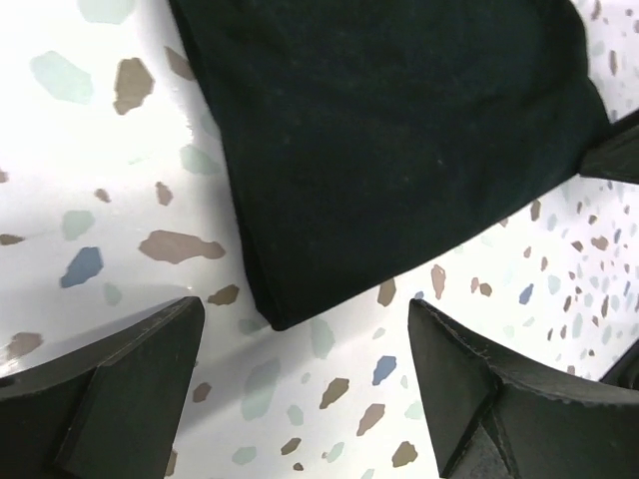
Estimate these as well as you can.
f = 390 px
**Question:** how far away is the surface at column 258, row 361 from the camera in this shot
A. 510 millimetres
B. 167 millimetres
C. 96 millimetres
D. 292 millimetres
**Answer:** B

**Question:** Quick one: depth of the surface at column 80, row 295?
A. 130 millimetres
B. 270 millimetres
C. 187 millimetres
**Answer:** A

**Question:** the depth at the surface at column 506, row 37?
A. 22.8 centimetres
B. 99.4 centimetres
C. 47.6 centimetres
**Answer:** A

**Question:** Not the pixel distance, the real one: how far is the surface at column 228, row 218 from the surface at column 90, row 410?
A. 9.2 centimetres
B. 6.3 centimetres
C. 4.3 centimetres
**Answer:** A

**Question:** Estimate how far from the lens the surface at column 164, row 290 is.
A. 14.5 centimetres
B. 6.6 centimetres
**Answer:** A

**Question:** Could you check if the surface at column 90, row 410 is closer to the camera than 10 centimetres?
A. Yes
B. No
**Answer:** A

